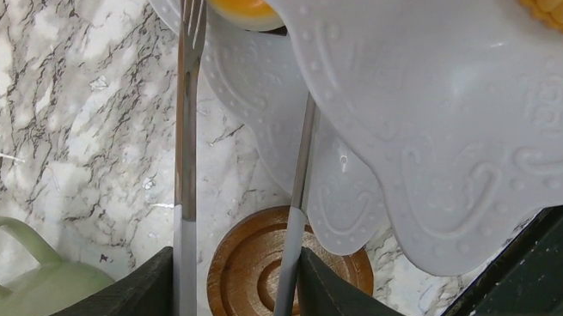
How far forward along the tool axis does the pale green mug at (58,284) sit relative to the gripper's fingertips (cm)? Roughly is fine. 2 cm
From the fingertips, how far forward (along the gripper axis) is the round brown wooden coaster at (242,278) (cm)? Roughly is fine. 4 cm
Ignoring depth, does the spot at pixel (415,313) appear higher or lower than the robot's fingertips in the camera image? Lower
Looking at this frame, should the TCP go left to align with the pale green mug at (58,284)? Yes
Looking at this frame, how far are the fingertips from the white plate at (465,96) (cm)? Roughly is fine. 9 cm
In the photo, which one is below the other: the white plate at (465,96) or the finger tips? The finger tips
